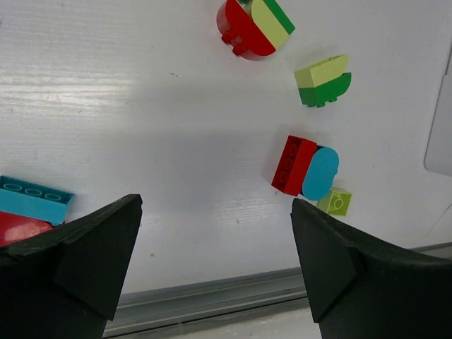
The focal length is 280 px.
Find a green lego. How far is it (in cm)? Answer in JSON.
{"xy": [314, 97], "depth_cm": 29.2}
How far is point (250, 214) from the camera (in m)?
0.334
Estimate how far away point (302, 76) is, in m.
0.296
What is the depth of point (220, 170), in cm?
30.9
